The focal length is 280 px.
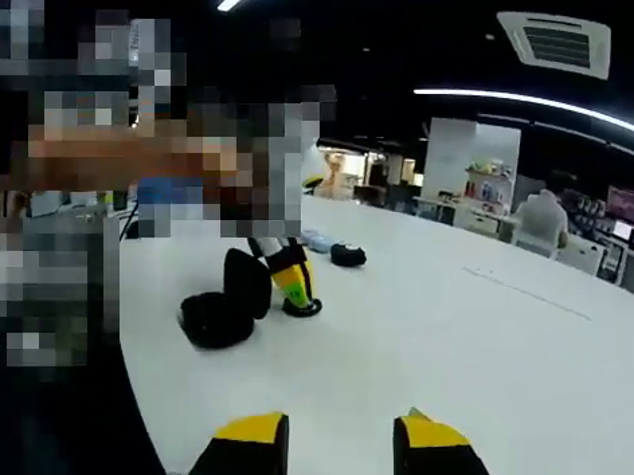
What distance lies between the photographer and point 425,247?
67.0cm

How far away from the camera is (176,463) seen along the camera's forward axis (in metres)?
0.109

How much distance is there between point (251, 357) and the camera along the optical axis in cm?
21.9

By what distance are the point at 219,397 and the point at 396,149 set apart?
586.7 cm

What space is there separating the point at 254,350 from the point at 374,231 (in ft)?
2.019

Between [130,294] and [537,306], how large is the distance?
2.025ft

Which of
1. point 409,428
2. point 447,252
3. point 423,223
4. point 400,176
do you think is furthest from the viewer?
point 400,176

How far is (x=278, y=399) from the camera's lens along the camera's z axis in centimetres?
17.5

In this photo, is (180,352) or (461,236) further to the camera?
(461,236)

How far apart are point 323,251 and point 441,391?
37.4 centimetres

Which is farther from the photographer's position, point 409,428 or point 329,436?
point 329,436

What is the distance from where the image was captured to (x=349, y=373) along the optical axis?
207 millimetres

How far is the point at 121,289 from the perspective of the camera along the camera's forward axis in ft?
1.049

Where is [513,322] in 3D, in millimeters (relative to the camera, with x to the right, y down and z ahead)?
(264, 106, 302)

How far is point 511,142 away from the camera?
3151mm

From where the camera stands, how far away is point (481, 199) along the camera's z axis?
11.131 feet

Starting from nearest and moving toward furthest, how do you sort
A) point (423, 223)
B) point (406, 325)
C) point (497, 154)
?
point (406, 325)
point (423, 223)
point (497, 154)

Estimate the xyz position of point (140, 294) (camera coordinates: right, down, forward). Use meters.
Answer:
(-0.229, 0.063, 0.309)

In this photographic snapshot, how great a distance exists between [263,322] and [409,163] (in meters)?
5.738

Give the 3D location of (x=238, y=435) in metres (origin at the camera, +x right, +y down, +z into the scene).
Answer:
(-0.028, 0.064, 0.074)

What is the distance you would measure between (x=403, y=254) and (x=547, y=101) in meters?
4.027

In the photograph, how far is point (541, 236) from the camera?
1988 millimetres
